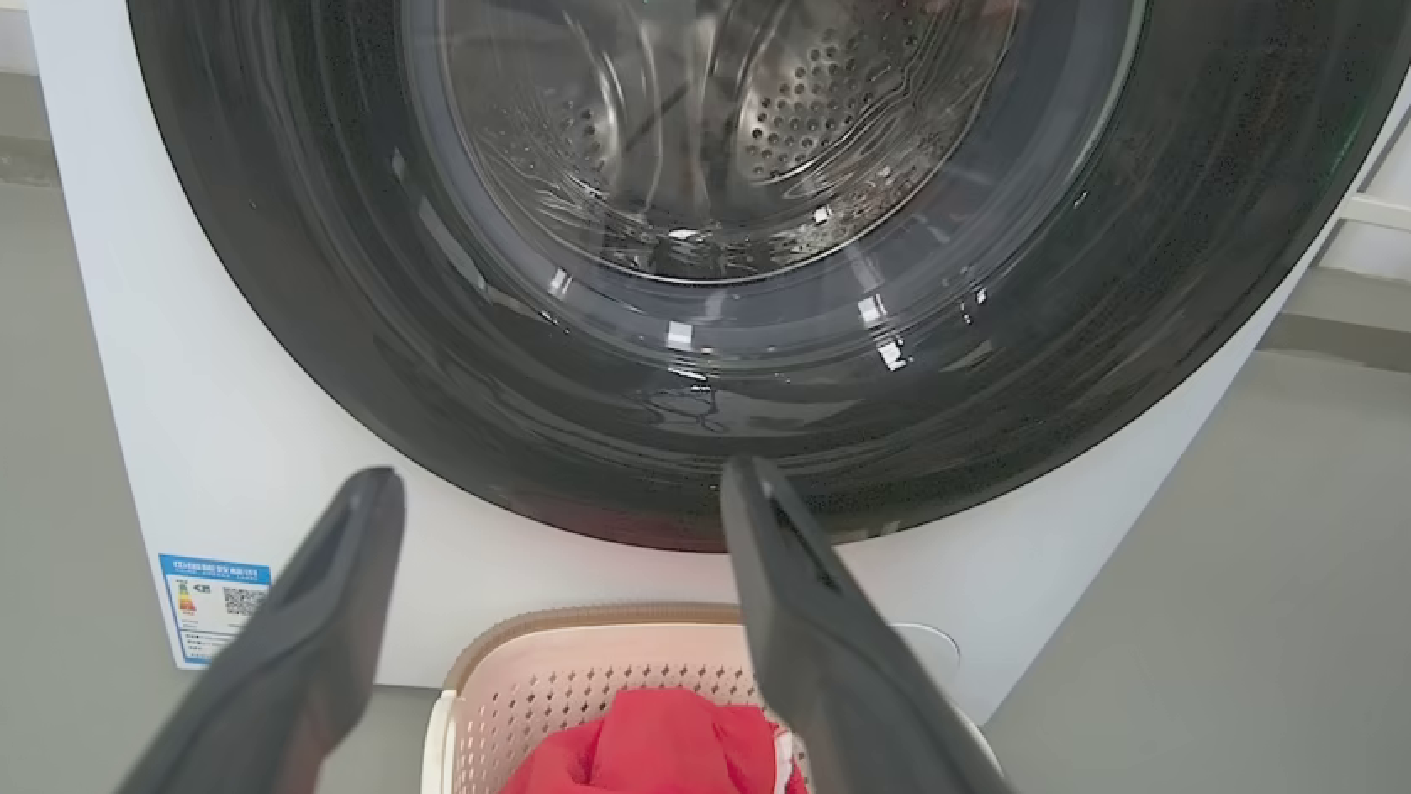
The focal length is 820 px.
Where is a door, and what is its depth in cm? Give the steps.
Position in the image: (271, 177)
Endpoints: (167, 153), (1368, 153)
Span in the image = 1368 - 167 = 1201 px
True span: about 45.4 cm
Depth = focal length * true span / span in the image = 820 * 45.4 / 1201 = 31.0 cm
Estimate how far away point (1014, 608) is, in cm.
51.4
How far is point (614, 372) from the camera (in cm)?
38.9
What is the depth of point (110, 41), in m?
0.311
